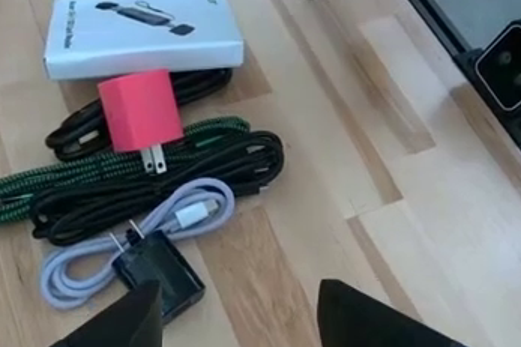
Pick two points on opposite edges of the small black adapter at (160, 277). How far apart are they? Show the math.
Real size ≈ 4.1 cm
Edge pixels: (133, 246), (187, 309)
Size in the image = √((187 − 133)² + (309 − 246)²) = 83 px
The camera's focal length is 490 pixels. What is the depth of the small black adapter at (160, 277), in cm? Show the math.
Distance from the camera = focal length × real size ÷ size in the image = 490 × 4.1 ÷ 83 = 24.2 cm
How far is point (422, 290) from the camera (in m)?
0.281
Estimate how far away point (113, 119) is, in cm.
26.5
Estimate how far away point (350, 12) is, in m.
0.368
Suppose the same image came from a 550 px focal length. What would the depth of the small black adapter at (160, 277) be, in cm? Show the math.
Distance from the camera = focal length × real size ÷ size in the image = 550 × 4.1 ÷ 83 = 27.2 cm
